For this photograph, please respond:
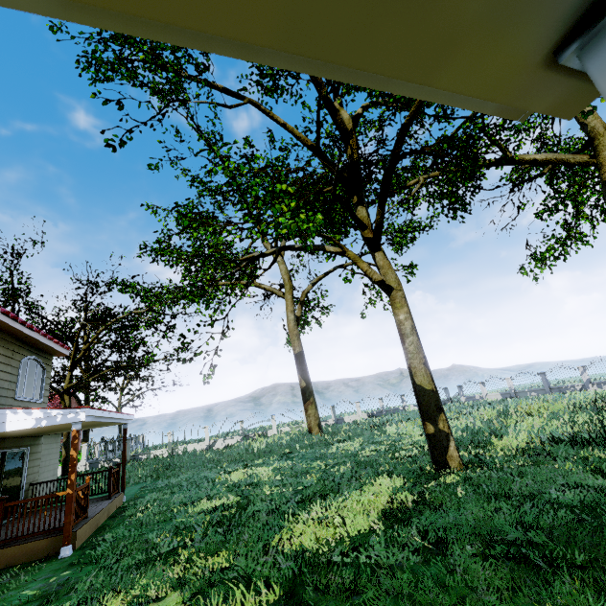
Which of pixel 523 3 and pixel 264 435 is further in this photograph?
pixel 264 435

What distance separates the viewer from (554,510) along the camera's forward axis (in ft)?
17.2

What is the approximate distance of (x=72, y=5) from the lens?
53 cm

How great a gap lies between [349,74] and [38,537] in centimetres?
1112

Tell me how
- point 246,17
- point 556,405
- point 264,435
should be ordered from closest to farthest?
point 246,17, point 556,405, point 264,435

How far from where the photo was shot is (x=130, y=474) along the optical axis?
59.6ft

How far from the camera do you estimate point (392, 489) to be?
7.89 meters

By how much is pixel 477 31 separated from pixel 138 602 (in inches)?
270

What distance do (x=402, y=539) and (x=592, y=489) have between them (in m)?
3.76

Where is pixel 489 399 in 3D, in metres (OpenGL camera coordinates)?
(19.15, -9.92, -31.40)

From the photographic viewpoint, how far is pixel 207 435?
28.5 metres

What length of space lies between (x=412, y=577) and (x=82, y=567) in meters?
6.28

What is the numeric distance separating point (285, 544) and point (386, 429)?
17.2m

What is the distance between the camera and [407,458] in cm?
1128

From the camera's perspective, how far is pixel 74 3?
1.72ft

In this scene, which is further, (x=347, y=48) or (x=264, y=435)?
(x=264, y=435)

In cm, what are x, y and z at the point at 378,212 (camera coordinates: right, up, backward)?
(283, 339, -1151)

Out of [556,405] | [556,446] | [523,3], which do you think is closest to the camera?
[523,3]

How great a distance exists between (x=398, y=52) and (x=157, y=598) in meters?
6.71

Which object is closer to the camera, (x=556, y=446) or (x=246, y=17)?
(x=246, y=17)

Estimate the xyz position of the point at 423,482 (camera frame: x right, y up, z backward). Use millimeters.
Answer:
(3110, -4648, -7902)

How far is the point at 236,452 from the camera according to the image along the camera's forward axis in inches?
897

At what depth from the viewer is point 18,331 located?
33.1 feet
